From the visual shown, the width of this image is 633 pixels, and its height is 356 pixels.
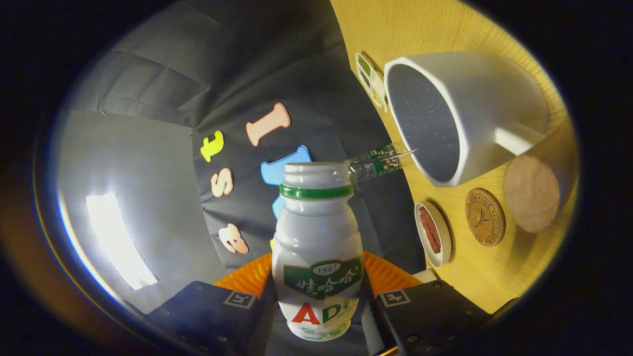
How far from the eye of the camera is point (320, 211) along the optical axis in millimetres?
88

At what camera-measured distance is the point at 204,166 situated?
1111 mm

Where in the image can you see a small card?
(369, 77)

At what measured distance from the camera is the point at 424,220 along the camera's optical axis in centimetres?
34.7

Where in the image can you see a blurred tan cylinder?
(536, 186)

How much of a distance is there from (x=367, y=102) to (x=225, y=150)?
34.64 inches

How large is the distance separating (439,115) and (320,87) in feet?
2.780

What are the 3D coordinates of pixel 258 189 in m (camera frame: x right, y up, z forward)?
(-0.304, -0.071, 0.895)

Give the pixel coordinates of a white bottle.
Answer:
(317, 254)

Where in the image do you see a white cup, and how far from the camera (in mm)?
[459,112], 34 mm

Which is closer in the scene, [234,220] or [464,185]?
[464,185]

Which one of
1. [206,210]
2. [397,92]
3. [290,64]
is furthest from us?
[206,210]

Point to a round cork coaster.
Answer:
(485,217)

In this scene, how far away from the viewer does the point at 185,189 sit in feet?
3.822

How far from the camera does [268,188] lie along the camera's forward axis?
0.871 m

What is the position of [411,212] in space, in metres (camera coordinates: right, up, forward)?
(0.363, -0.154, 0.607)

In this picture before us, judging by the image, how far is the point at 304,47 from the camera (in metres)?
0.720

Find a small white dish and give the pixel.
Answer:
[434,232]

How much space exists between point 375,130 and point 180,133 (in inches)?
66.20

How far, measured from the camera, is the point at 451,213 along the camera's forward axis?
0.241 m

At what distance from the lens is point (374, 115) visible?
27.28 inches

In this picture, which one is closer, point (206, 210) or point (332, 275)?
point (332, 275)

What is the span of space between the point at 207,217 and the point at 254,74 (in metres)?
1.139
